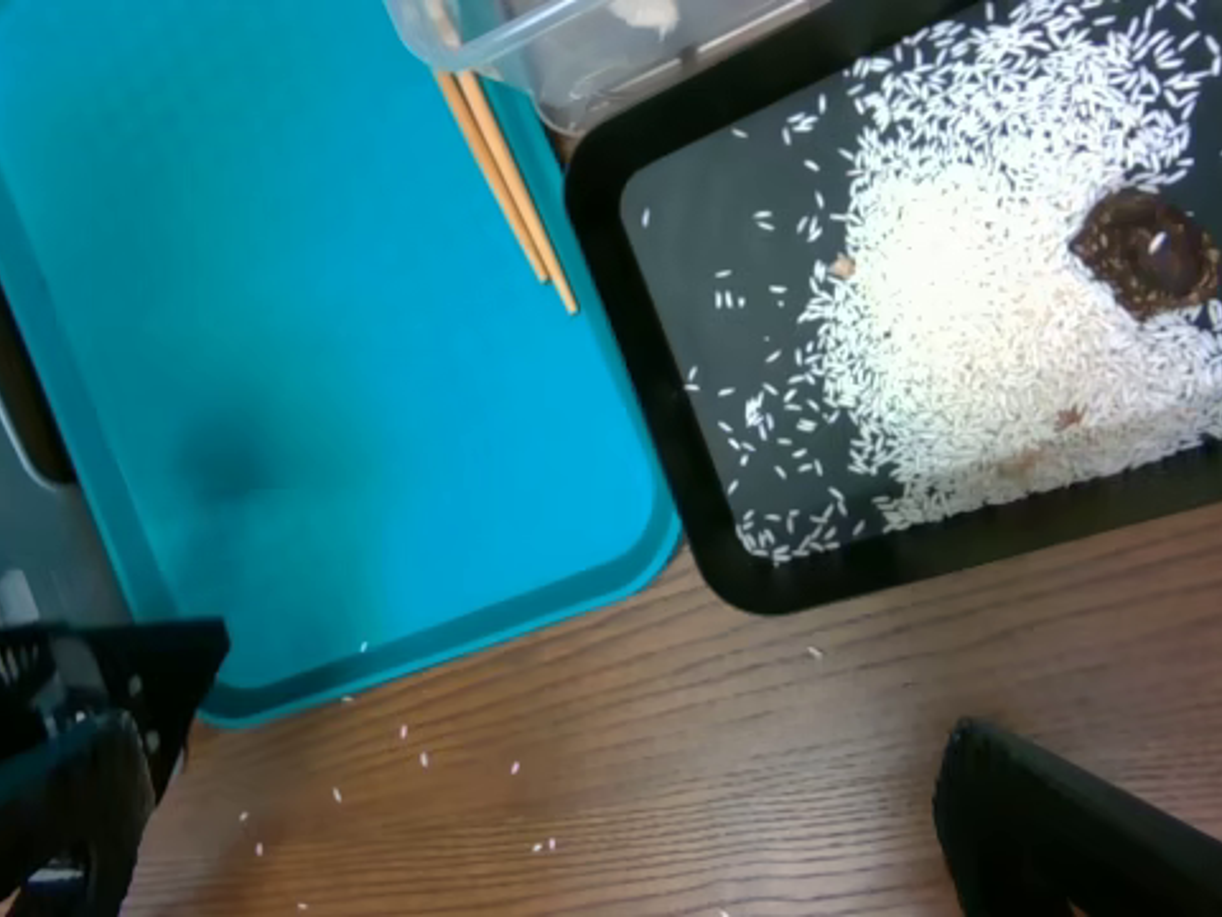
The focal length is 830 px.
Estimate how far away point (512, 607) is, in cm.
36.7
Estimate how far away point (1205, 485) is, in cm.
26.1
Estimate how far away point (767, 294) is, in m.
0.315
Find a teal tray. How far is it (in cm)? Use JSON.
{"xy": [344, 406], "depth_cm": 39.0}
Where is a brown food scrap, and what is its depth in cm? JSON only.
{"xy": [1146, 250], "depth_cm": 25.6}
